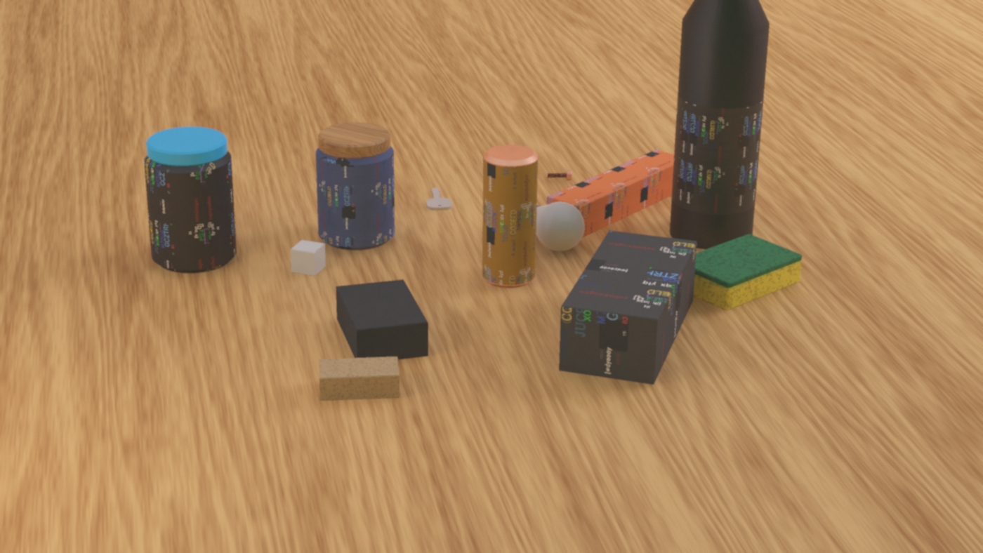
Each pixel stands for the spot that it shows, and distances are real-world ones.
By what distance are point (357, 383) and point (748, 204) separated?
51.9cm

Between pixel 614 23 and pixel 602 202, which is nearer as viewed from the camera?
pixel 602 202

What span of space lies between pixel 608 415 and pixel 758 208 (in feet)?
1.692

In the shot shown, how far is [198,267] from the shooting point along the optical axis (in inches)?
66.08

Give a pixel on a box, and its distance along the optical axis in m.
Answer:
(620, 190), 1.812 m

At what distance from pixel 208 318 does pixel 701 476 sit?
0.517m

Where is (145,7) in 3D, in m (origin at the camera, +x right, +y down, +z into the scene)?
(-0.535, -0.417, 2.603)

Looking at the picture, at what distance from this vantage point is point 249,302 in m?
1.624

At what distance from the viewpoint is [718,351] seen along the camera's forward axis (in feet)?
5.051

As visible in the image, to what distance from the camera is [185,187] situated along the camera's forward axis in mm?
1642

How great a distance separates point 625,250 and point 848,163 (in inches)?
20.39

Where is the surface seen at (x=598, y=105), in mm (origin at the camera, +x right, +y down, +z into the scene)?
(139, -222, 2189)

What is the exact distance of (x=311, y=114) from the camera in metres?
2.141

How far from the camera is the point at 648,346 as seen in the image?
146.5cm

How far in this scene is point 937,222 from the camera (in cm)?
183.4

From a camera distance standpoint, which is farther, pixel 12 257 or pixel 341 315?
pixel 12 257

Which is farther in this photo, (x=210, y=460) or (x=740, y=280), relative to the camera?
(x=740, y=280)

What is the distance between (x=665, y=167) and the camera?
1.873 metres
